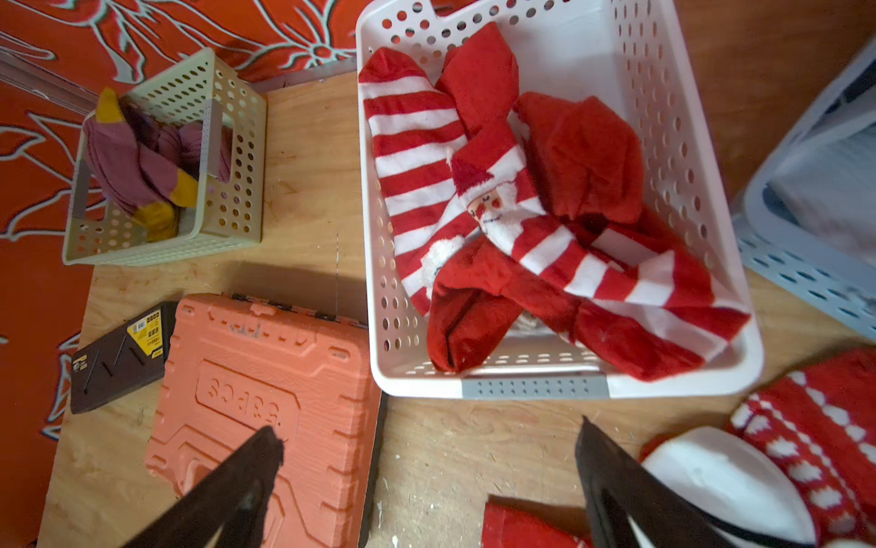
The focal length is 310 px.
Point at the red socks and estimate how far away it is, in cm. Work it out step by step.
Position in the image: (569, 165)
Endpoints: (528, 158), (642, 158)
Size in the image = 642 - 528 = 114 px
Actual size ≈ 6.4 cm
Depth = focal length · actual size / size in the image = 310 · 6.4 / 114 = 17.4 cm
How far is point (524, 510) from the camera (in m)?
0.239
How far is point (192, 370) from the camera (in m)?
0.330
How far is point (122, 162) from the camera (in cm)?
41.1
